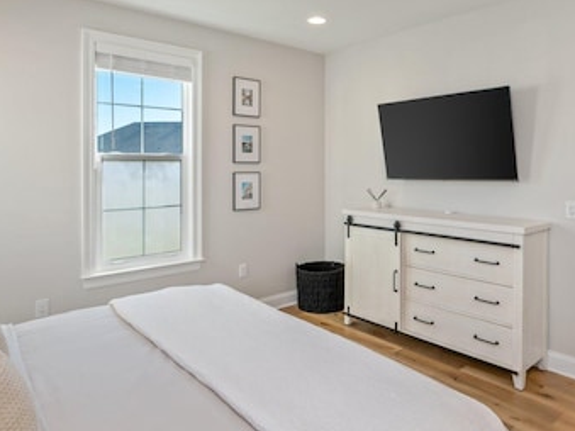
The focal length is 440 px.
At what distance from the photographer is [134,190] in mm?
3614

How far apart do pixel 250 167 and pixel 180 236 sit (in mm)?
860

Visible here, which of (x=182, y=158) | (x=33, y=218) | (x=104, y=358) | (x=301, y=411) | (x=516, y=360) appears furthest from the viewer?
(x=182, y=158)

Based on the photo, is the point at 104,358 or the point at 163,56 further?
the point at 163,56

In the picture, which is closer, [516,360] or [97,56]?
[516,360]

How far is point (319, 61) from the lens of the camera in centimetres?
445

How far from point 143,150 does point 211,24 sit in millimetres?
1178

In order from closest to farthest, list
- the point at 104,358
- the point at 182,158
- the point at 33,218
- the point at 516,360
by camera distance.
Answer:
the point at 104,358, the point at 516,360, the point at 33,218, the point at 182,158

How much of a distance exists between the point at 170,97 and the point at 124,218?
103 centimetres

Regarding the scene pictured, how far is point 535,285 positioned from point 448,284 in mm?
543

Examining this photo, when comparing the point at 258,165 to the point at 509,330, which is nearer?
the point at 509,330

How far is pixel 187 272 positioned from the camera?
3841mm

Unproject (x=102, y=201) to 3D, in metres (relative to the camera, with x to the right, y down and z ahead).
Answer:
(-1.35, -0.13, 3.47)

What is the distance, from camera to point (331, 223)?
4.63 meters

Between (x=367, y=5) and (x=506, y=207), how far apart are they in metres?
1.81

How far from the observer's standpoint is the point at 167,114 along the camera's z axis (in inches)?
146

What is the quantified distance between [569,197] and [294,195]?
2456 millimetres

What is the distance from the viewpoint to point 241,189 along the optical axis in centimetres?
406

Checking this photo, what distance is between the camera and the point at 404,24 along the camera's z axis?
11.5 feet

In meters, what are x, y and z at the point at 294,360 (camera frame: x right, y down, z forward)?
(0.04, 0.51, 1.65)

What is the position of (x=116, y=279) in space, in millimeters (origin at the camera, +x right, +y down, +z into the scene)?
(-1239, 443, 3500)

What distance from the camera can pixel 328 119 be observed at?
452cm

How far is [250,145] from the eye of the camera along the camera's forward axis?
4.06 meters
